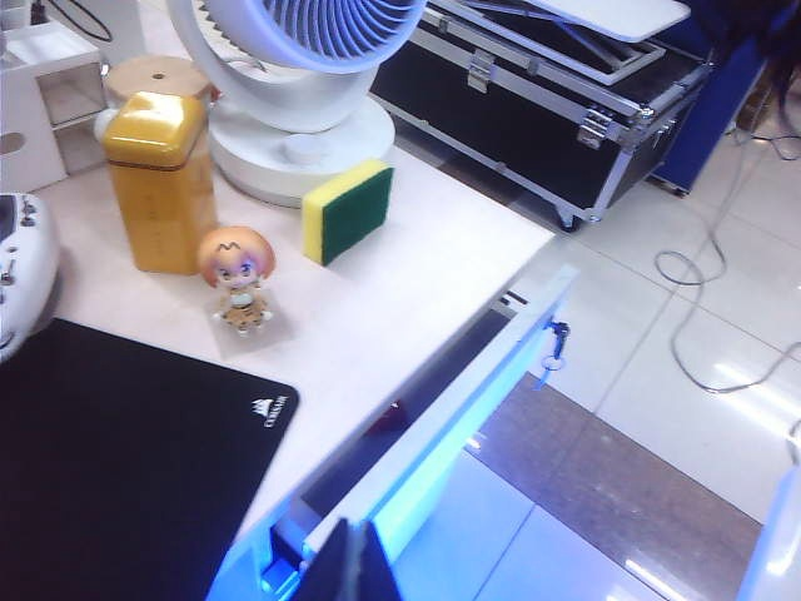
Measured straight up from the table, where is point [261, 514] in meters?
0.000 meters
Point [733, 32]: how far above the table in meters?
0.258 meters
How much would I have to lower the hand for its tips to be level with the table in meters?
0.291 meters
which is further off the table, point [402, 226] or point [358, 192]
Point [358, 192]
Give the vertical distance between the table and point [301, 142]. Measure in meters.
0.063 meters
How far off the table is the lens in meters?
0.386 meters
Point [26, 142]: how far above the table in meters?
0.051 meters
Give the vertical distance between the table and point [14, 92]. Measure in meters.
0.101 meters
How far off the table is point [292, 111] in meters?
0.075 meters
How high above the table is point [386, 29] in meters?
0.177 meters
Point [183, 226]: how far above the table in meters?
0.055 meters
